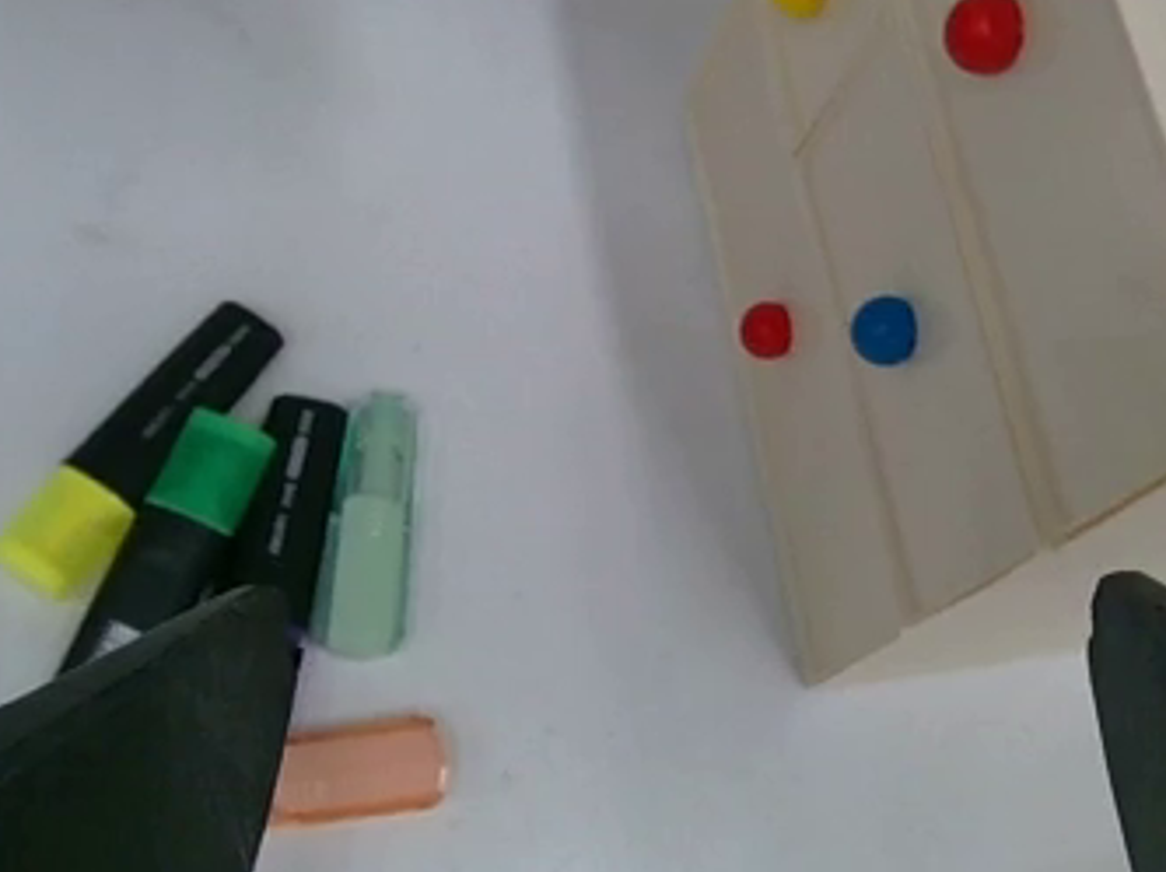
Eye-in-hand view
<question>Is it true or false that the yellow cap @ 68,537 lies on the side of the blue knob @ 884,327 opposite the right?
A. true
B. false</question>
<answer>A</answer>
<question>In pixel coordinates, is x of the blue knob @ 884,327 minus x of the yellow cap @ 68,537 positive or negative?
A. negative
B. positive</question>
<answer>B</answer>
